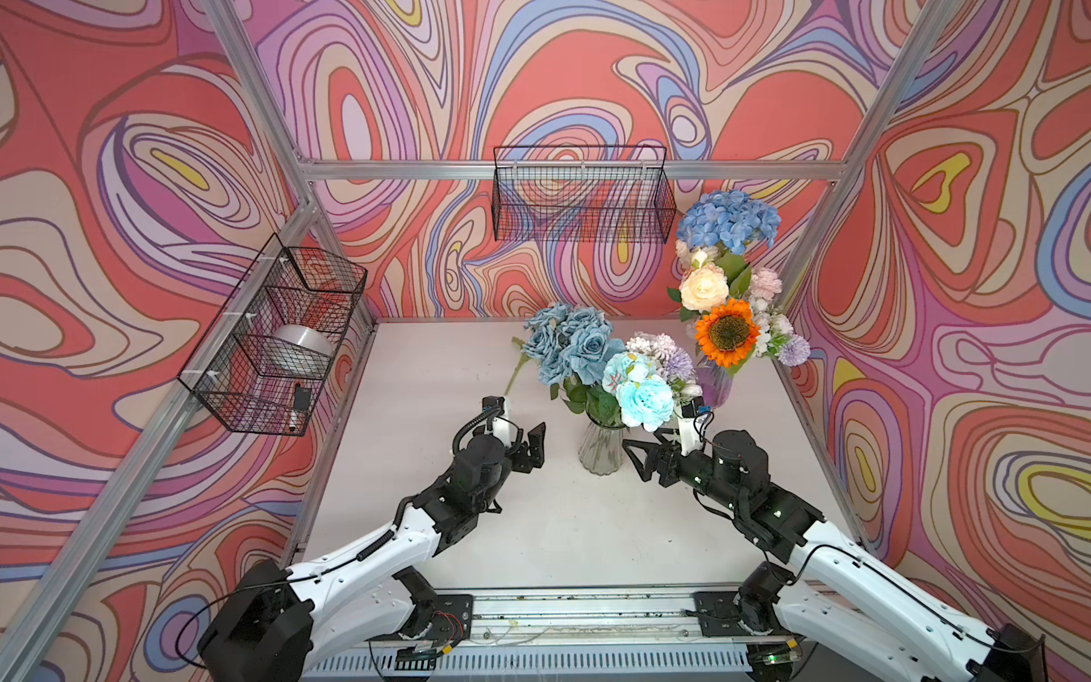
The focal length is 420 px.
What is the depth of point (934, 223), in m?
0.737
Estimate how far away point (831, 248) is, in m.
1.026
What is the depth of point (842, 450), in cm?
96.7
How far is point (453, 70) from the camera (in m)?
0.809
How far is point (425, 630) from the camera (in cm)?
71.4
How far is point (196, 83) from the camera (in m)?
0.684
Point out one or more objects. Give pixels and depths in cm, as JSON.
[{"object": "teal succulent flower bunch", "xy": [569, 345], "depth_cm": 66.9}, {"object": "pink peony flower stem", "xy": [765, 284], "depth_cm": 85.8}, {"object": "cream peach rose bunch", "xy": [711, 278], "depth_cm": 72.6}, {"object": "pastel mixed flower bouquet", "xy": [776, 337], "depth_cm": 79.2}, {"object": "blue hydrangea flower stem", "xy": [733, 220], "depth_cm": 75.2}, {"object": "orange flower green leaves stem", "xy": [728, 335], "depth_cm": 68.0}]
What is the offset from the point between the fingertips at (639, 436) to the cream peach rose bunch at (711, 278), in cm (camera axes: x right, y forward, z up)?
11.7, -3.8, 28.2
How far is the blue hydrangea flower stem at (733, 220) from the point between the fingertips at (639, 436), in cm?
42.7
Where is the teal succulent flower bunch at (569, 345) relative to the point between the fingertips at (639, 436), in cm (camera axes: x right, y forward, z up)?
-13.3, -9.5, 16.3
